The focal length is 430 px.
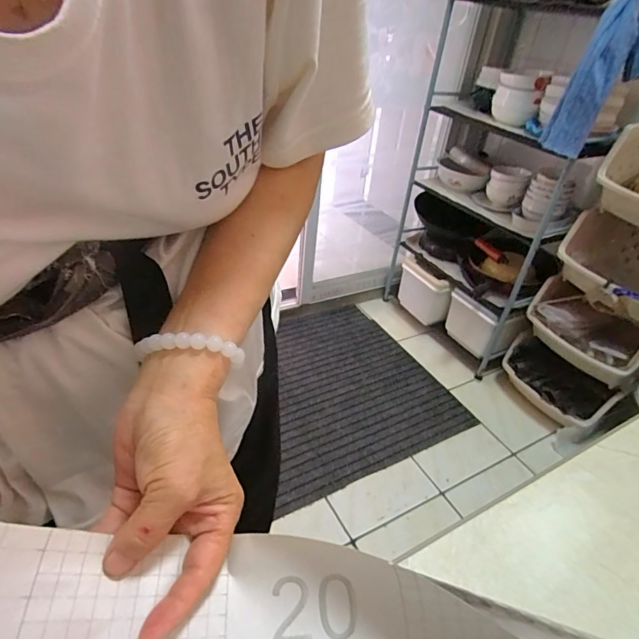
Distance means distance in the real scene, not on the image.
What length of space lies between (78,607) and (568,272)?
1440mm

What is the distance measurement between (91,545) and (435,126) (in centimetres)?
184.0

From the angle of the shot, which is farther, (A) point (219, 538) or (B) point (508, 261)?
(B) point (508, 261)

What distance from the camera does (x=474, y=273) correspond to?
1.550 meters

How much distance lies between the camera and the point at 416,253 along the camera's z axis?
1.702 meters

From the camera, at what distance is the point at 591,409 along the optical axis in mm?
1273

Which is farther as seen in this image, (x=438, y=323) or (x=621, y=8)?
(x=438, y=323)

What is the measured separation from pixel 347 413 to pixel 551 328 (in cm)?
68.7

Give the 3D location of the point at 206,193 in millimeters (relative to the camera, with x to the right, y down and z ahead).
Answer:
(-68, -75, 263)

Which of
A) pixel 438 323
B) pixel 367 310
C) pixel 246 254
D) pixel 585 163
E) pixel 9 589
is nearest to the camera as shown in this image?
pixel 9 589

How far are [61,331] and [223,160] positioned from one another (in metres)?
0.155

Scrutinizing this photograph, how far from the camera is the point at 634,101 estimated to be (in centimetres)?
112.6

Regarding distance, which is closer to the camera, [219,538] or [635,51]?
[219,538]

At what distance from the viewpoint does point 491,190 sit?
1.530 metres

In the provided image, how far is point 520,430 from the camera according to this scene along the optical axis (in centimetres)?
146.7

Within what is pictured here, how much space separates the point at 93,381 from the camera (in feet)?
0.969

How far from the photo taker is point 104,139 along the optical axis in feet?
0.669

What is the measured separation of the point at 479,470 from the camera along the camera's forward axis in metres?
1.274

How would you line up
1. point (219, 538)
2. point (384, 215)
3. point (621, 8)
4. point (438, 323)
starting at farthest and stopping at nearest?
point (384, 215)
point (438, 323)
point (621, 8)
point (219, 538)

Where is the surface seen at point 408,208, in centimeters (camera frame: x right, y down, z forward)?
(35.0, -43.3, 171.0)

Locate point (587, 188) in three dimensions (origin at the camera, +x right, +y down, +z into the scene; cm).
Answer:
(82.7, -39.9, 134.4)

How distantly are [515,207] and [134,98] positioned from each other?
56.76 inches

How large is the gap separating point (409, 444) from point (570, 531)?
1021 mm
